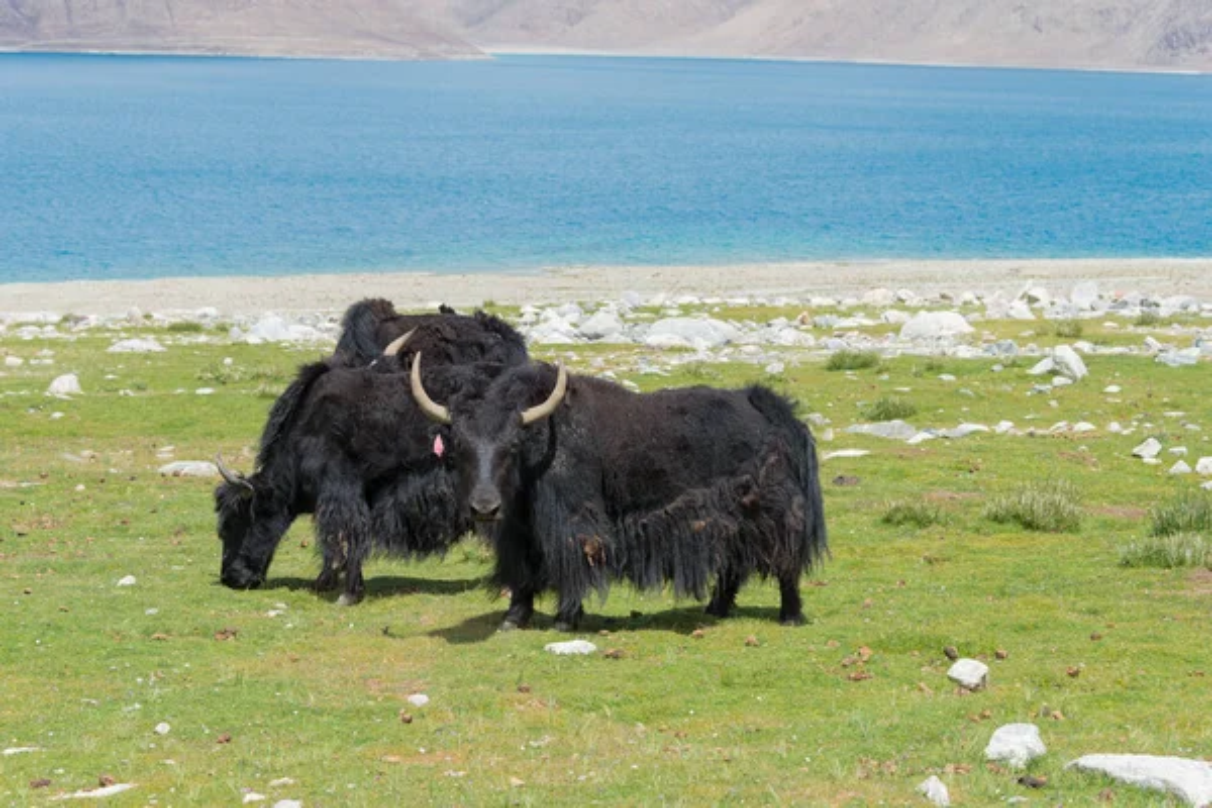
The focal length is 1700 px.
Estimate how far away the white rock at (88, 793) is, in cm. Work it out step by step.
Opposite edges: (52, 800), (135, 785)
Real size ≈ 32.9 cm
Size in pixels = √((135 − 52)² + (800 − 785)²) = 84 px
Depth = focal length × real size / size in pixels = 1700 × 32.9 / 84 = 665.8 cm
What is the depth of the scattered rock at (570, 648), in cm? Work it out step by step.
Opposite edges: (543, 648), (596, 647)
Real size ≈ 28.1 cm
Size in pixels = √((596 − 543)² + (648 − 647)²) = 53 px
Depth = focal length × real size / size in pixels = 1700 × 28.1 / 53 = 901.3 cm
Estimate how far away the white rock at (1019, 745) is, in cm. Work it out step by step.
Opposite edges: (984, 749), (1046, 749)
Real size ≈ 25.1 cm
Size in pixels = 1046 − 984 = 62 px
Depth = focal length × real size / size in pixels = 1700 × 25.1 / 62 = 688.2 cm
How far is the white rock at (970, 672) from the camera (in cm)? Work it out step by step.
Opposite edges: (946, 673), (989, 673)
Real size ≈ 20.5 cm
Size in pixels = 989 − 946 = 43 px
Depth = focal length × real size / size in pixels = 1700 × 20.5 / 43 = 810.5 cm
